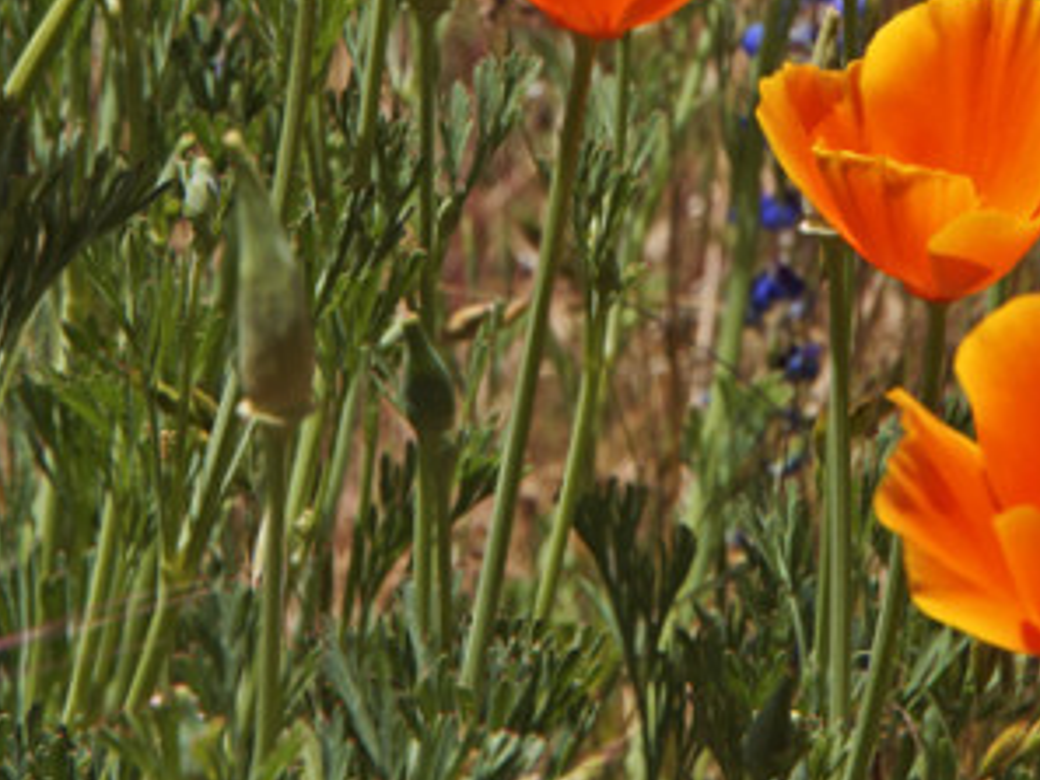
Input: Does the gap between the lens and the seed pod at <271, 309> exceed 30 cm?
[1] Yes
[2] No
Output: 1
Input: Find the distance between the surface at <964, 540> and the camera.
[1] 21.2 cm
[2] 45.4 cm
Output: 2
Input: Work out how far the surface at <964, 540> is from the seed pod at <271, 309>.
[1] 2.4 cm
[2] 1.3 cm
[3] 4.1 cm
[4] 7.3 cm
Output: 4
